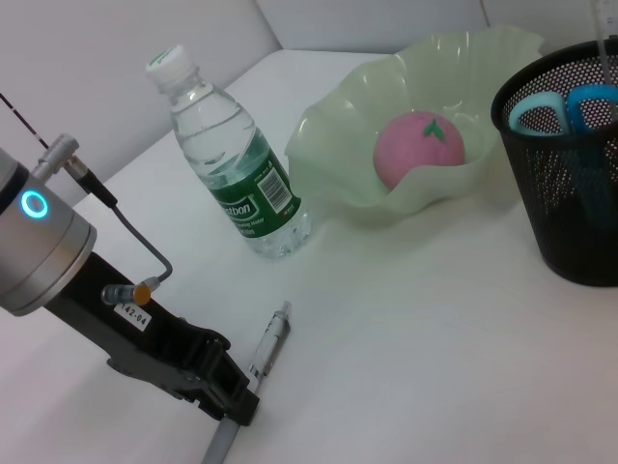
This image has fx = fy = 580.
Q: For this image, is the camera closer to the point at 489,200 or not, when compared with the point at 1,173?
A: No
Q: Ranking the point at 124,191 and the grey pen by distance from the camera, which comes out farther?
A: The point at 124,191
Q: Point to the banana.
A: Banana not visible
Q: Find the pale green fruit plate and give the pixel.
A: 333,146
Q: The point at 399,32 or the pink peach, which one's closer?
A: The pink peach
